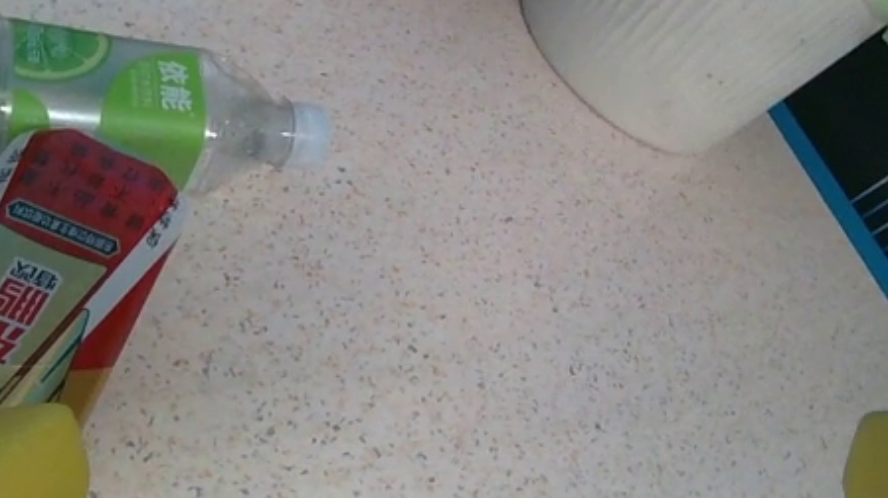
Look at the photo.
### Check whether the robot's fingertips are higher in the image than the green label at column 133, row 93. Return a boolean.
False

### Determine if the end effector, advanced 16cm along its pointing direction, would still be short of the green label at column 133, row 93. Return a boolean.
True

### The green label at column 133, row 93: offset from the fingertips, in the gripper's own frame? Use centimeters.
left 13.1, down 3.9, forward 21.3

